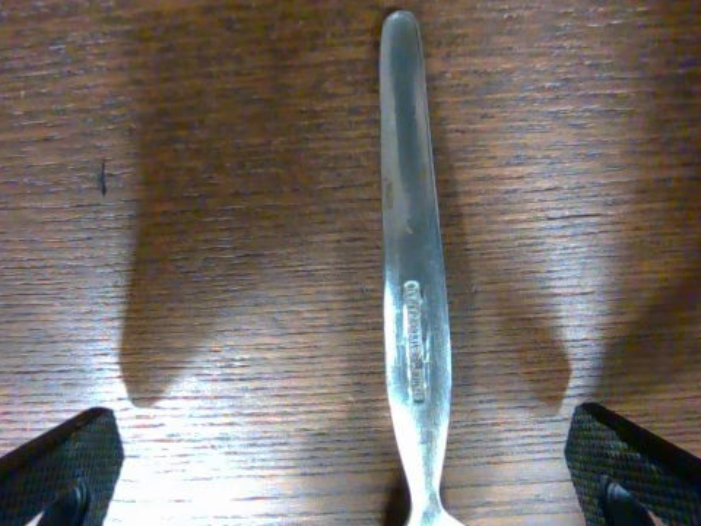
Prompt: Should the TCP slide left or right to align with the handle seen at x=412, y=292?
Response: Right.

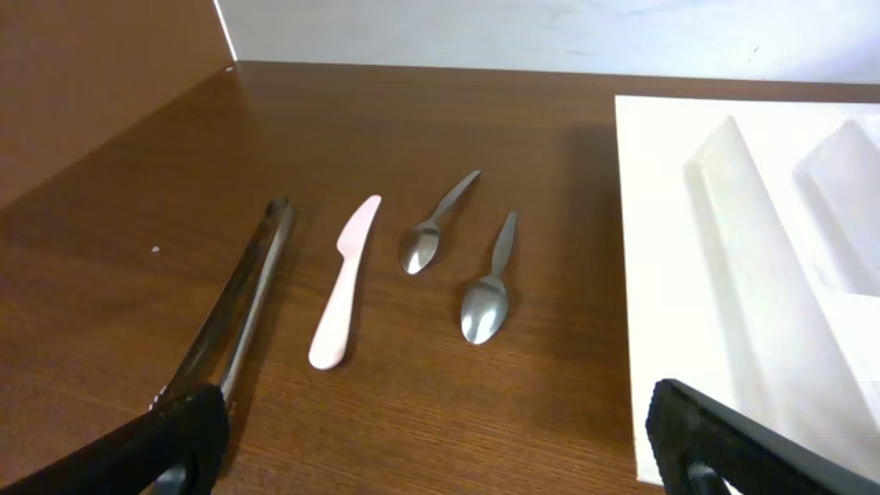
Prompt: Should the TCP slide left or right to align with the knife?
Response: Left.

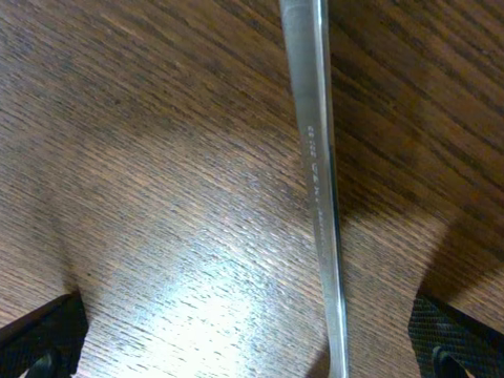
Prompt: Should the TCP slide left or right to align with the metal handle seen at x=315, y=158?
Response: Right.

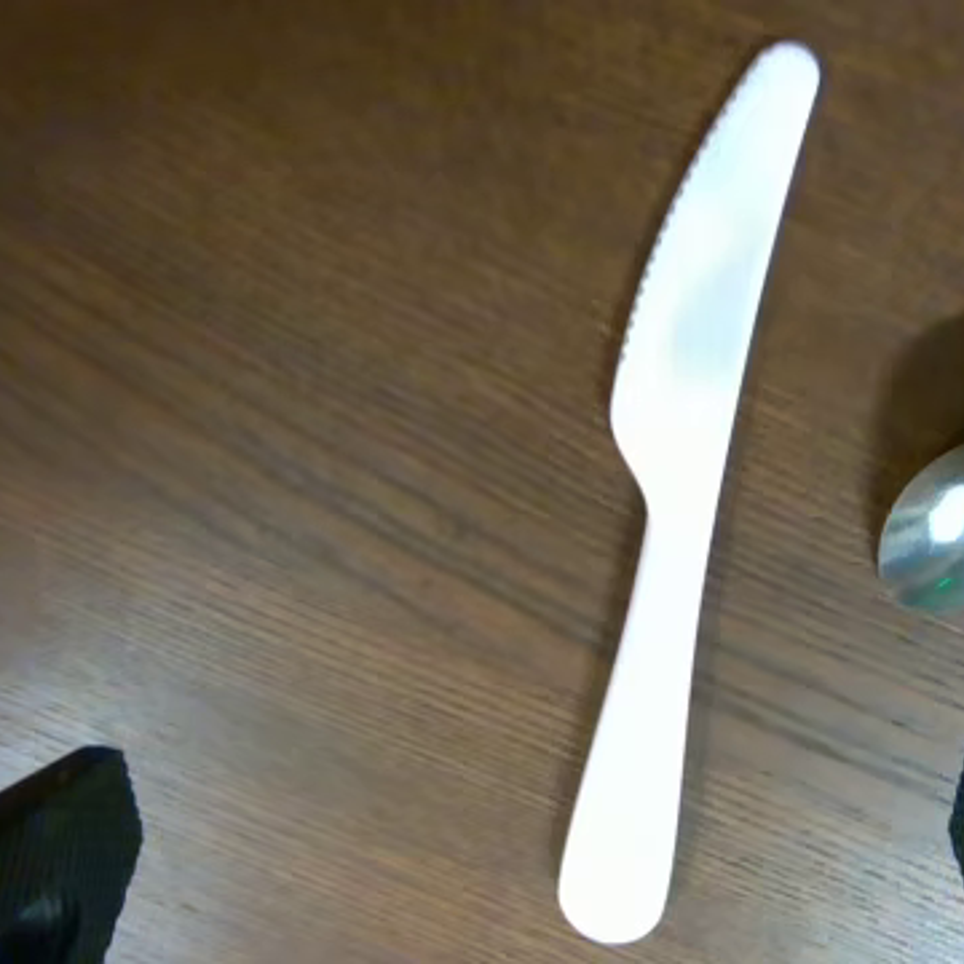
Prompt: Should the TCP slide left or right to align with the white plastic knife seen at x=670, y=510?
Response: Right.

